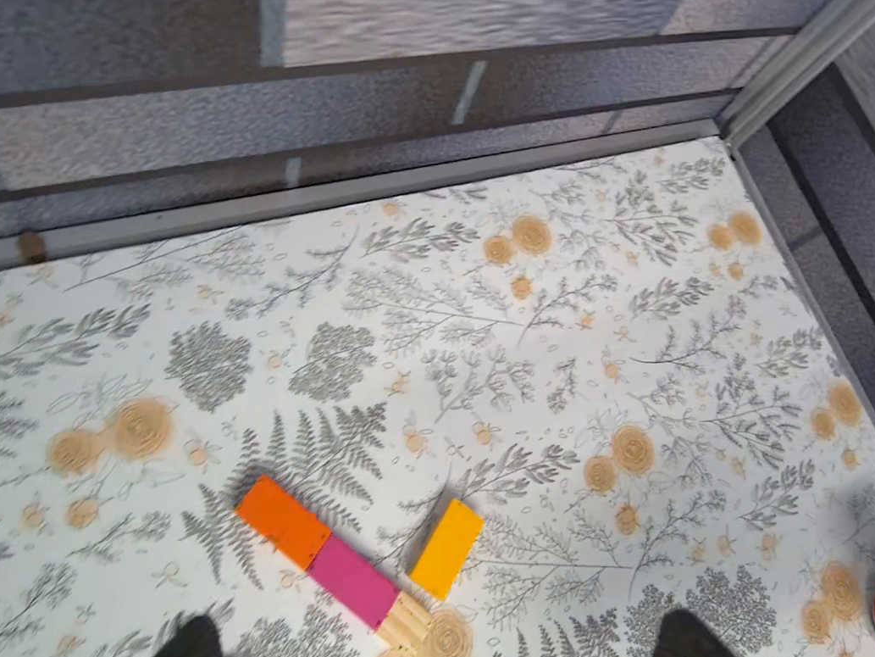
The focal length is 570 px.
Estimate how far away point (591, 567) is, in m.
0.45
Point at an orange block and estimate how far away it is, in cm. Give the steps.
Position in the image: (268, 509)
Opposite edges: (249, 492), (318, 551)
Apparent span = √((318 − 249)² + (551 − 492)²) = 91 px
Real span ≈ 5.9 cm
Depth = focal length × real span ÷ apparent span = 570 × 5.9 ÷ 91 = 37.0 cm
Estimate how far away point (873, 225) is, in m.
0.61
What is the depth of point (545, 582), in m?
0.43
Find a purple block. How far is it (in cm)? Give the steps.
Position in the image: (342, 569)
Opposite edges: (319, 551), (389, 612)
Apparent span = √((389 − 319)² + (612 − 551)²) = 93 px
Real span ≈ 6.0 cm
Depth = focal length × real span ÷ apparent span = 570 × 6.0 ÷ 93 = 36.8 cm
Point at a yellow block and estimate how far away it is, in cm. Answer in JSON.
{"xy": [455, 534], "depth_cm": 41.4}
